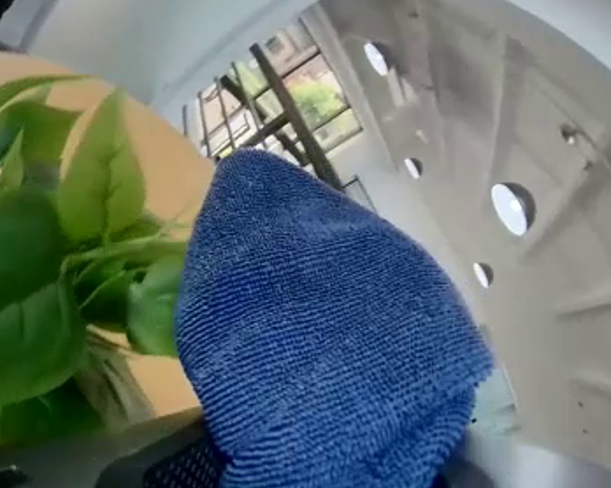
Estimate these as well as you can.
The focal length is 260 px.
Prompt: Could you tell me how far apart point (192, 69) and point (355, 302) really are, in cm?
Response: Best guess: 204.1 centimetres.

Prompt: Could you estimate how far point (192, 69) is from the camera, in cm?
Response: Maybe 154.8 centimetres.

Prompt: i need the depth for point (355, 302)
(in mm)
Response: I'd estimate 70 millimetres.

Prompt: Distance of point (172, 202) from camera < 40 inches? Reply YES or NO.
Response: YES

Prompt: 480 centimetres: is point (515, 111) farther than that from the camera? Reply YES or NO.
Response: NO

